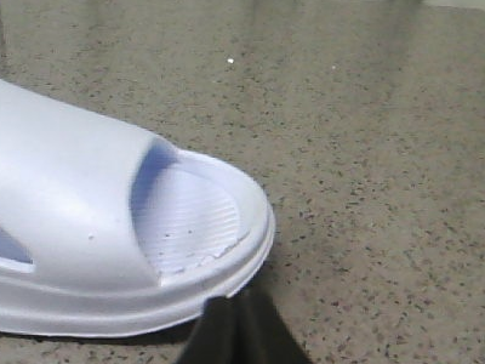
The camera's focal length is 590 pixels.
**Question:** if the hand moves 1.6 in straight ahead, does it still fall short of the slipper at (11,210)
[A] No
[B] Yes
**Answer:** [B]

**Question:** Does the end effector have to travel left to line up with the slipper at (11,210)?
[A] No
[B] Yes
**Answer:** [B]

